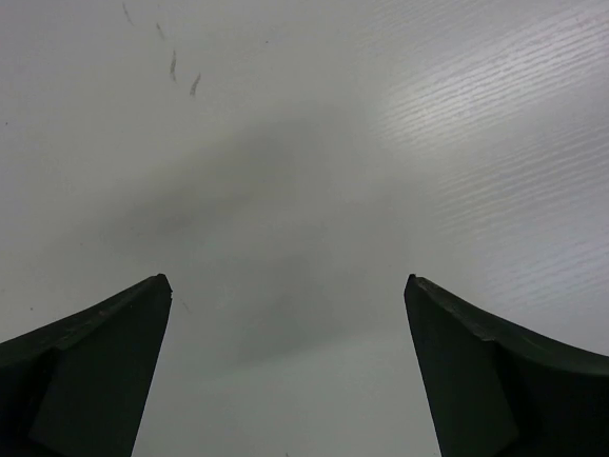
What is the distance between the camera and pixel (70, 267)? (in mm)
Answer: 282 millimeters
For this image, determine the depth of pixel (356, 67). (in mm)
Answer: 232 millimeters
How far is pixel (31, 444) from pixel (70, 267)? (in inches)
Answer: 9.3 inches
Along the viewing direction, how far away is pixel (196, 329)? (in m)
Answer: 0.280 meters
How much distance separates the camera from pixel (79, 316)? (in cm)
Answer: 10.4 centimeters
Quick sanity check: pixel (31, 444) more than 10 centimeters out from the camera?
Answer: No
